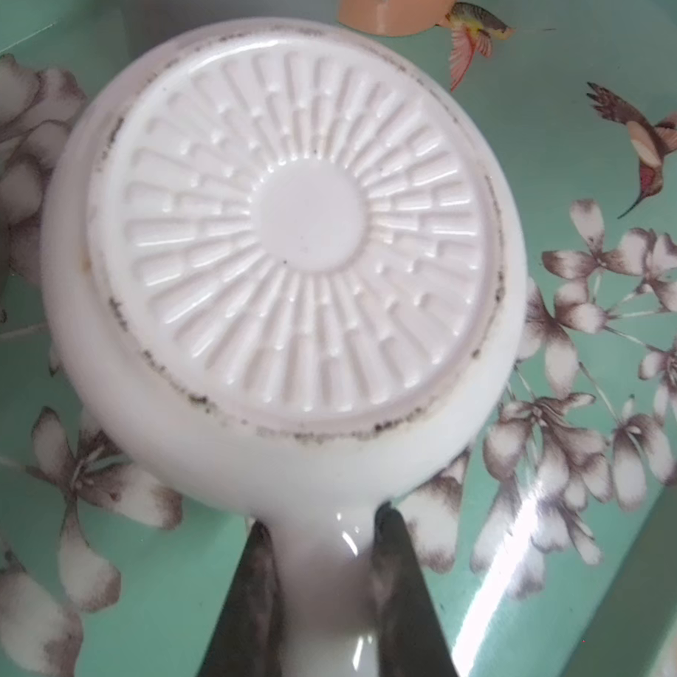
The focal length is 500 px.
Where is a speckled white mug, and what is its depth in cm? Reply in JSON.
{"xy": [287, 249], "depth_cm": 8.9}
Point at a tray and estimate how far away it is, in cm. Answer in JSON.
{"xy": [16, 596], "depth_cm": 13.8}
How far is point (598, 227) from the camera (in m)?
0.225
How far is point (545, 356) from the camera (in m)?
0.200
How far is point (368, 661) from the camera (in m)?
0.063
